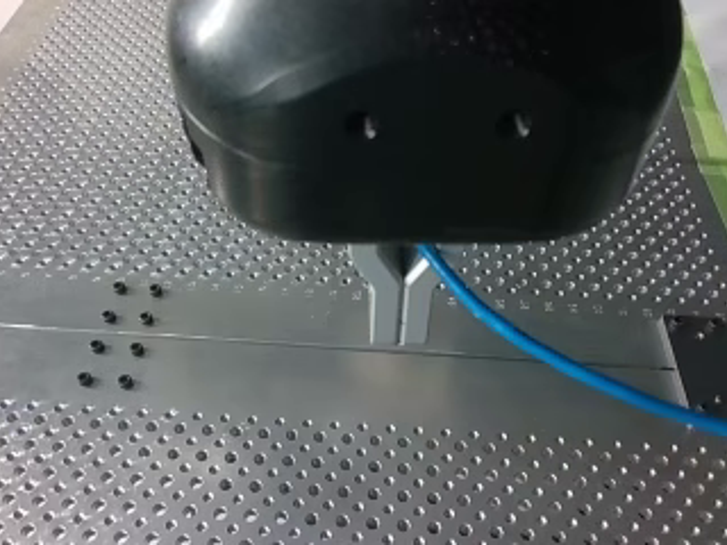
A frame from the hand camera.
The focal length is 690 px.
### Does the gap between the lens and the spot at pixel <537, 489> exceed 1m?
No.

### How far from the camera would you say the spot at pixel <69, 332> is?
Approx. 53.9cm.

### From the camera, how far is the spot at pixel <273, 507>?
Approx. 45.0cm.

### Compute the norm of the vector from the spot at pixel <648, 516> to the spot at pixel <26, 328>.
Approx. 47.8cm.

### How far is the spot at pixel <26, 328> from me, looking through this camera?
Approx. 54.2cm.

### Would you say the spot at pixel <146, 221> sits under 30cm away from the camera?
No.

